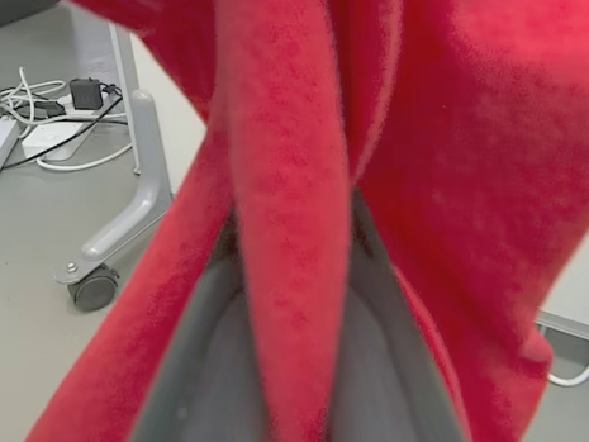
camera range to the spot at 53,105 (inches)	52.3
the spot at 53,105 to the spot at 113,239 straight line (inches)	23.3
the spot at 19,414 z-depth (inches)	29.6
the spot at 113,239 distance from viewpoint (inches)	34.6
measured depth of the spot at 142,148 (inches)	35.5
